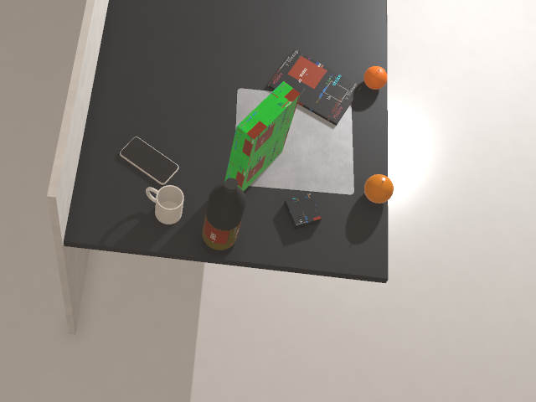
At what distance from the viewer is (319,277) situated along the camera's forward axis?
3013 mm

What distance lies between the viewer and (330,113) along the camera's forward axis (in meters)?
2.479

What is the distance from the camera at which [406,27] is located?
3.586 meters

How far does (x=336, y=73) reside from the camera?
8.358 feet

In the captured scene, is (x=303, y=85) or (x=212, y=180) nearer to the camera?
(x=212, y=180)

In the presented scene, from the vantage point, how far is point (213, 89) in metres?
2.470

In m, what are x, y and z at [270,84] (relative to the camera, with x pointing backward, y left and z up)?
(-2.495, -0.006, 0.333)

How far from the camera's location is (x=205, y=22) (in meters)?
2.575

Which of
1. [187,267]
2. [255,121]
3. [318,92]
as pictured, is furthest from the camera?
[187,267]

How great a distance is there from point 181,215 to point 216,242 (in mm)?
156

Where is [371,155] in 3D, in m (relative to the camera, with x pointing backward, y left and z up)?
(-2.447, -0.289, 0.128)

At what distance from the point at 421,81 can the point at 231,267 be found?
3.688ft

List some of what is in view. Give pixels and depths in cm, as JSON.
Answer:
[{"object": "mug", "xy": [167, 203], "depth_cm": 228.0}, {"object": "phone", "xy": [149, 161], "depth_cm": 232.5}]

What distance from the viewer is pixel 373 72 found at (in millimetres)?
2505

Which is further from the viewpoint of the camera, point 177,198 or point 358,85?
point 358,85

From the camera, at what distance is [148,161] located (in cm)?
232.5

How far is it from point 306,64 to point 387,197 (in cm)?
48.7

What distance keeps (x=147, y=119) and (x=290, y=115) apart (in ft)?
1.396
